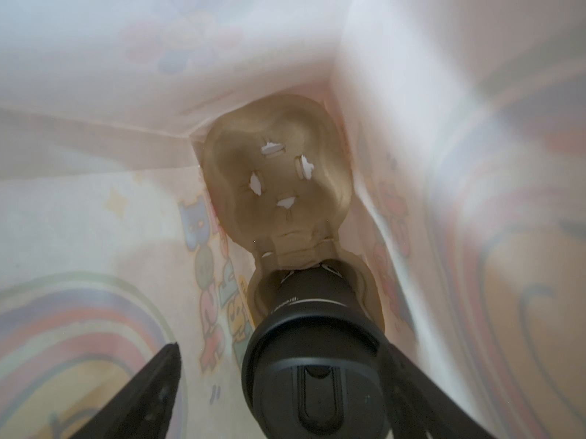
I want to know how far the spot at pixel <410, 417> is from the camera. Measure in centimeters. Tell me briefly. Looks like 8.0 centimeters.
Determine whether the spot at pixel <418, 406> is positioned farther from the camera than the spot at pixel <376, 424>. no
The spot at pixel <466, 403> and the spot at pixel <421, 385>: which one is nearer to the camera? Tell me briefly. Looks like the spot at pixel <421, 385>.
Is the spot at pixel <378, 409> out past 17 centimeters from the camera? no
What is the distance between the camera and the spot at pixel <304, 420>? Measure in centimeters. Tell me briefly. The spot at pixel <304, 420> sits about 13.2 centimeters away.
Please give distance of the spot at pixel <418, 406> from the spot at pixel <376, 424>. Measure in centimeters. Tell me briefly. Roughly 6.8 centimeters.
